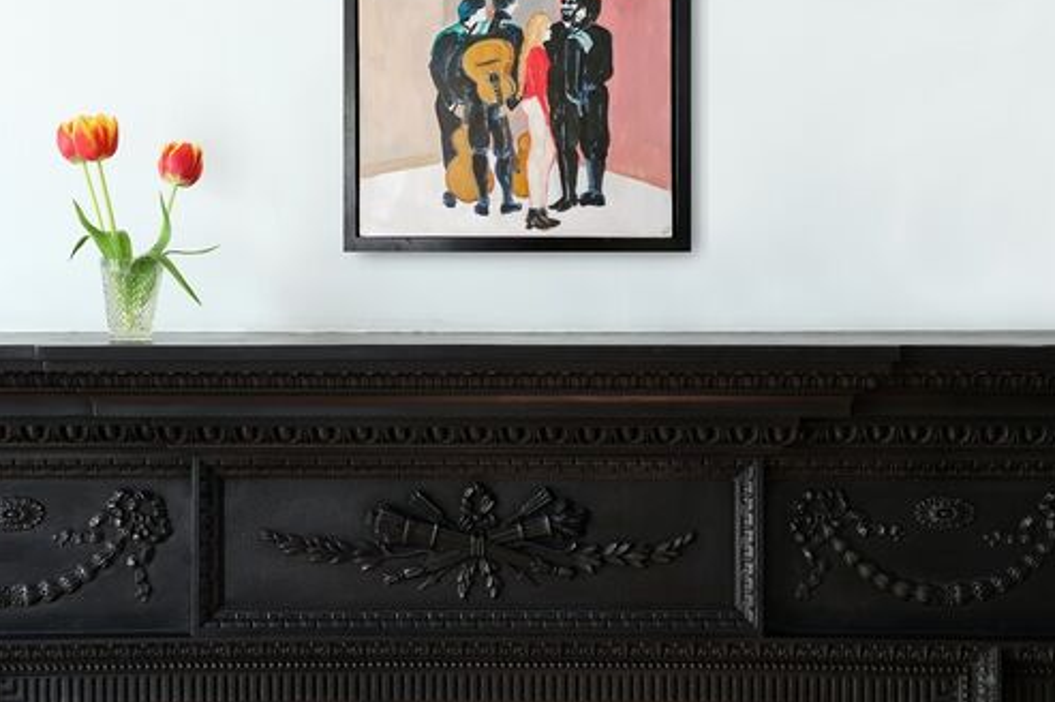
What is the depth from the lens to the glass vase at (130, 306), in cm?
201.4
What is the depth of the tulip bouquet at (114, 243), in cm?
203.1
